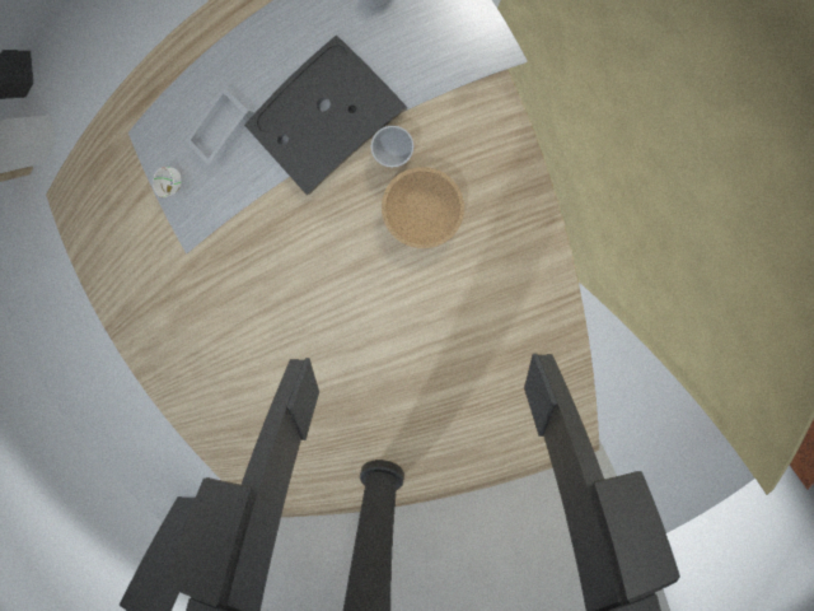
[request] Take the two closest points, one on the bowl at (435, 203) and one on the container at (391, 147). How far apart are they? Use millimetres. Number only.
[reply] 8
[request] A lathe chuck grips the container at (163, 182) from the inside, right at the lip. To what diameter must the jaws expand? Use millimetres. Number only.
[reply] 44
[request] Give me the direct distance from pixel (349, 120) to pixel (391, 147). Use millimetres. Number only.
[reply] 62
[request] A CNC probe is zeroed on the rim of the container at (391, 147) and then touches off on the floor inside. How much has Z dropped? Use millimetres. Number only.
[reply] 27
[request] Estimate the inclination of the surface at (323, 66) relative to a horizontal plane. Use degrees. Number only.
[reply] 0
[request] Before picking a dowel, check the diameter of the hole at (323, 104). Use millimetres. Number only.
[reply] 18
